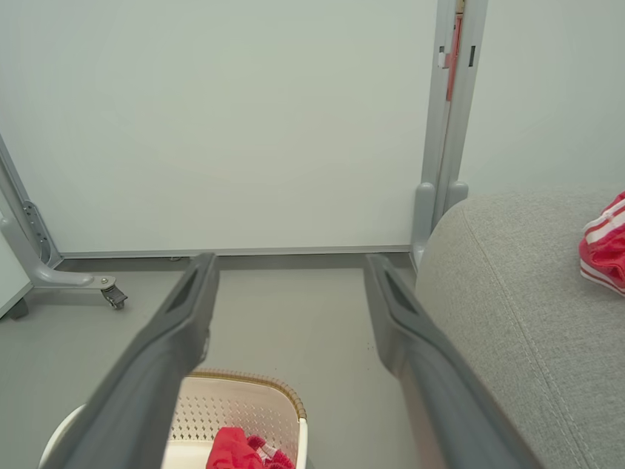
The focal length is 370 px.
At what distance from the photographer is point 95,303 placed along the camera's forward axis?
868mm

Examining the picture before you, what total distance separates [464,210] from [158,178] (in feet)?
2.111

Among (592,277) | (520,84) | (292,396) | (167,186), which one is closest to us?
(592,277)

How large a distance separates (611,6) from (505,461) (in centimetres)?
85.5

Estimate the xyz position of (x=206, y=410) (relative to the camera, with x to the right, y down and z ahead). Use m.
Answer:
(-0.156, 0.259, 0.520)

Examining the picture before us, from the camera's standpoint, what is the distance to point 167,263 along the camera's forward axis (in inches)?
39.44

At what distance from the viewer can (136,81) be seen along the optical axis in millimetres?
707

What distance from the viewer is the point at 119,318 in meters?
0.818

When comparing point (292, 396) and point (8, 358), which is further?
point (8, 358)

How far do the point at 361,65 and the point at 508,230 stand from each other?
0.430m

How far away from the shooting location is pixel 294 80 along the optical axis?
2.313 ft

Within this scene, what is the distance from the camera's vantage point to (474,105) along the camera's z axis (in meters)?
0.723

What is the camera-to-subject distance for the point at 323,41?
672 millimetres

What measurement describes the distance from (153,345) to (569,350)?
0.314 m

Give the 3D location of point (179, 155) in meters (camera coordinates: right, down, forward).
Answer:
(-0.296, -0.175, 0.786)

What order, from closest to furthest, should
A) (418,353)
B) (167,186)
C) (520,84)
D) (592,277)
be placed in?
(418,353), (592,277), (520,84), (167,186)

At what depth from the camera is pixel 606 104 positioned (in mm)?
713

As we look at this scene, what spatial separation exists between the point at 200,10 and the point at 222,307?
611mm

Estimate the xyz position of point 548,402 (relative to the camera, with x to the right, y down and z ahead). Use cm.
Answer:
(16.5, 11.8, 26.6)

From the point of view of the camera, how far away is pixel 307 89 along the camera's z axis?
0.713m

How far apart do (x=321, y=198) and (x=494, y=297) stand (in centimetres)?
50.9

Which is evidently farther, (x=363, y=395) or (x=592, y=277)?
(x=363, y=395)
